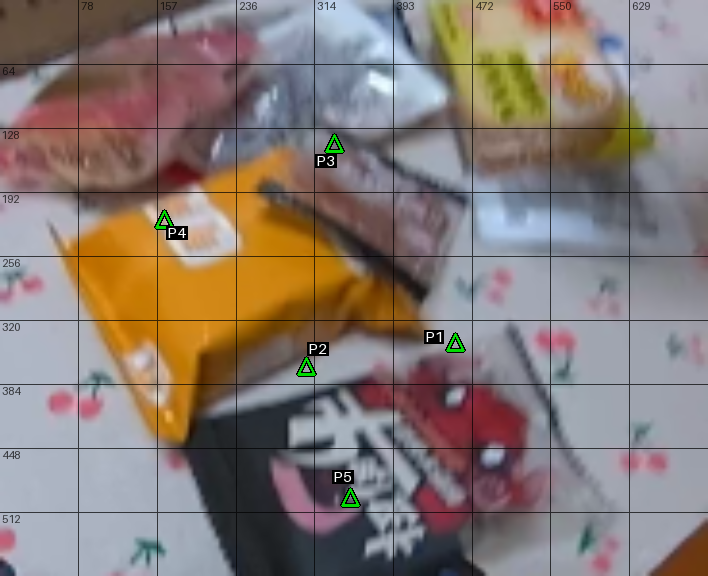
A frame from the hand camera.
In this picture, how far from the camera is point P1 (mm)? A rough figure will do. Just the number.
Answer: 211
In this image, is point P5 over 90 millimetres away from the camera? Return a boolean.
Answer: true
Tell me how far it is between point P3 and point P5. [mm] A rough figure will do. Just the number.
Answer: 118
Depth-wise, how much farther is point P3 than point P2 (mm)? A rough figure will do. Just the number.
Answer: 37
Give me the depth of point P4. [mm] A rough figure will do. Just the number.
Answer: 195
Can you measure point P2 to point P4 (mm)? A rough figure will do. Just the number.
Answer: 52
